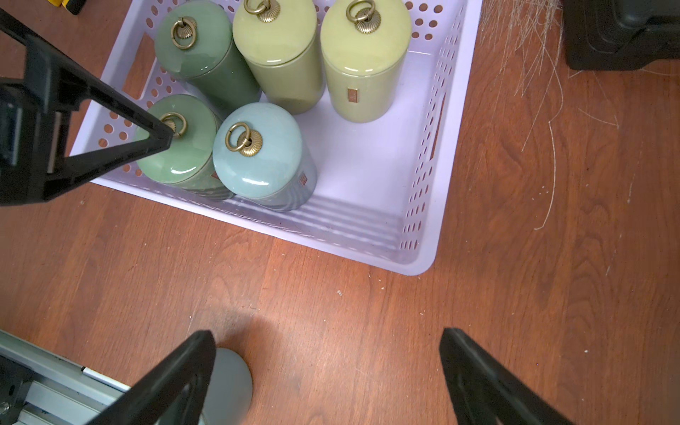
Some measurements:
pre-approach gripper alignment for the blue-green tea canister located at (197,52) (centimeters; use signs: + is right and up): [-12.5, +11.1]
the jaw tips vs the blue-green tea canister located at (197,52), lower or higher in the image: lower
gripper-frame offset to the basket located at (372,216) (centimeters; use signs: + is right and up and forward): [+4.4, -3.7, +17.3]
